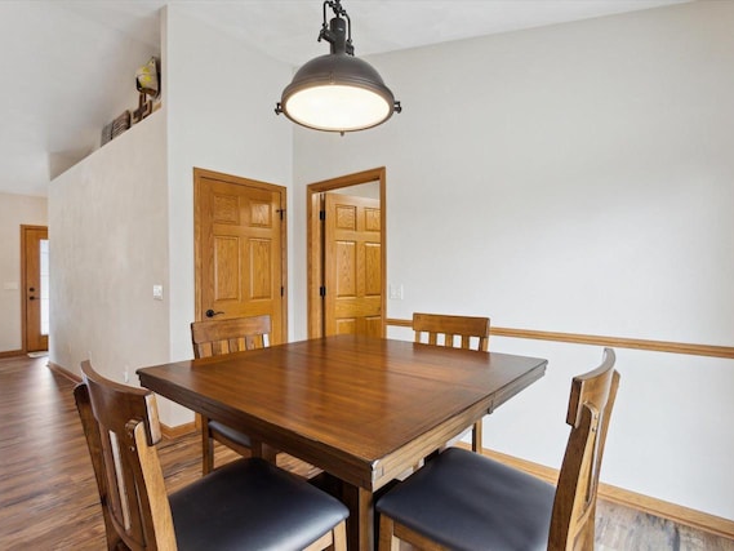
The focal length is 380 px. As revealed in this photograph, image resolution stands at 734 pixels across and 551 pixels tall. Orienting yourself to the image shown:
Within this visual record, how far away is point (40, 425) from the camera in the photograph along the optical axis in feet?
10.3

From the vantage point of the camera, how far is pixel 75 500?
2.07m

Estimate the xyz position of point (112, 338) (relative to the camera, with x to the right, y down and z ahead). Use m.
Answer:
(-2.36, 0.59, 3.49)

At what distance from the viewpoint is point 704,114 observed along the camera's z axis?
1.89m

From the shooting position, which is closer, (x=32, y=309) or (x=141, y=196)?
(x=141, y=196)

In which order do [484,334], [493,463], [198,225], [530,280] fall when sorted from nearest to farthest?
[493,463]
[484,334]
[530,280]
[198,225]

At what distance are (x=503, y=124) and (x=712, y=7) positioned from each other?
1040mm

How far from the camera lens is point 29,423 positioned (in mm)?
3151

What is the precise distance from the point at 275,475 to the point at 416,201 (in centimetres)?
213

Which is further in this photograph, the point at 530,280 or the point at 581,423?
the point at 530,280

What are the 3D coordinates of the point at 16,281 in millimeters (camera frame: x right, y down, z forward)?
(-5667, 103, 6056)

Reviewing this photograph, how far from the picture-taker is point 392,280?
3010 mm

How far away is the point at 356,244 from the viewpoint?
3862 mm

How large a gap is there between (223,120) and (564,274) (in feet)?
9.06

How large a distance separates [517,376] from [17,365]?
677 cm

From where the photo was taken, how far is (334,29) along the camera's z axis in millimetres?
1561

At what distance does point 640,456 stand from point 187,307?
301 cm

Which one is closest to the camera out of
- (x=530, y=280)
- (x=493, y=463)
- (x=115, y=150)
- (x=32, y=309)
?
(x=493, y=463)

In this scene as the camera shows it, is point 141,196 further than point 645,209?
Yes

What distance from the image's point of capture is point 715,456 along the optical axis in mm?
1900

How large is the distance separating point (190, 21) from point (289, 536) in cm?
331

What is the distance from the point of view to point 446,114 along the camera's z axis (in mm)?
2714

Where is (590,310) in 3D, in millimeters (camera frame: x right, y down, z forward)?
(1275, 199, 2211)
